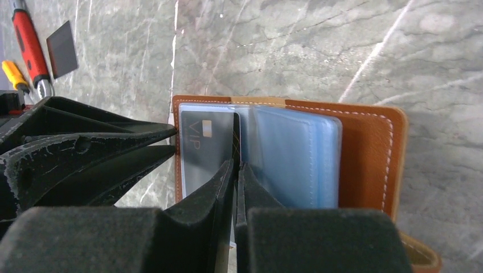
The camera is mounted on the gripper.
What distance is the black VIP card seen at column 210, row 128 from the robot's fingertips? roughly 30 millimeters
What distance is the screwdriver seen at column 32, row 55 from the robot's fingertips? roughly 364 millimeters
